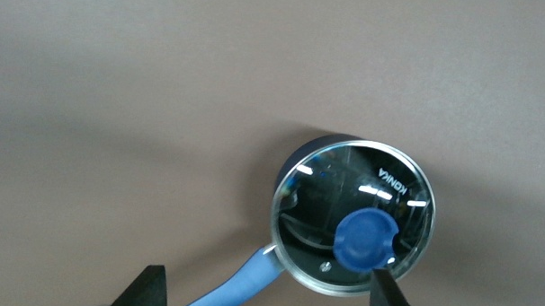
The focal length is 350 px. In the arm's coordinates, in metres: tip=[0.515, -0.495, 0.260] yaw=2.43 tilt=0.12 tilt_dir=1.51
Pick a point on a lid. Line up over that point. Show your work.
Lid: at (322, 229)
Spot straight below the gripper: (265, 167)
Offset right in the image ≈ 0.055 m
Offset up in the image ≈ -0.047 m
Image right, in the arm's axes = (cos(yaw), sin(yaw)) = (cos(2.43), sin(2.43)) = (-0.757, 0.653)
Image up, in the arm's axes = (-sin(yaw), cos(yaw)) = (-0.653, -0.757)
Move = offset right × image right + offset up × image up = 0.055 × (-0.757, 0.653) + (-0.047) × (-0.653, -0.757) = (-0.011, 0.071) m
New position = tip + move = (0.515, -0.495) + (-0.011, 0.071) = (0.504, -0.424) m
Distance to move = √((-0.011)² + 0.071²) = 0.072 m
Lined up before moving (within 0.02 m)? 0.072 ≥ 0.02, so no
